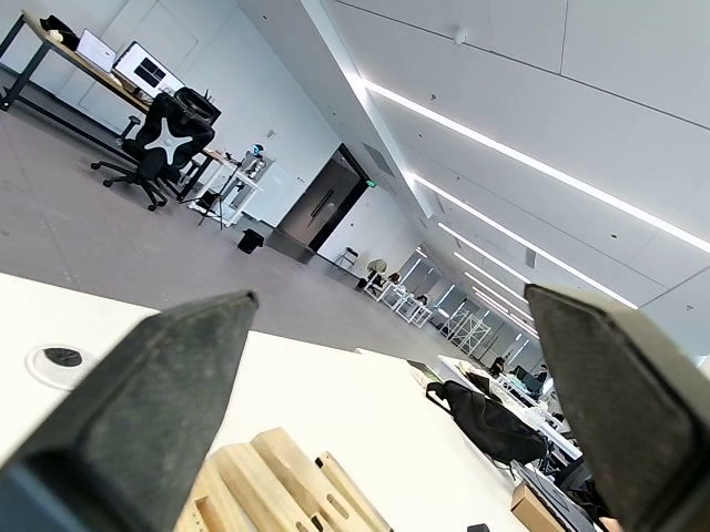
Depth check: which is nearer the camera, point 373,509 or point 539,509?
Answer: Point 373,509
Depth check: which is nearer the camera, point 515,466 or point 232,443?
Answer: Point 232,443
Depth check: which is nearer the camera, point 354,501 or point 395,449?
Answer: Point 354,501
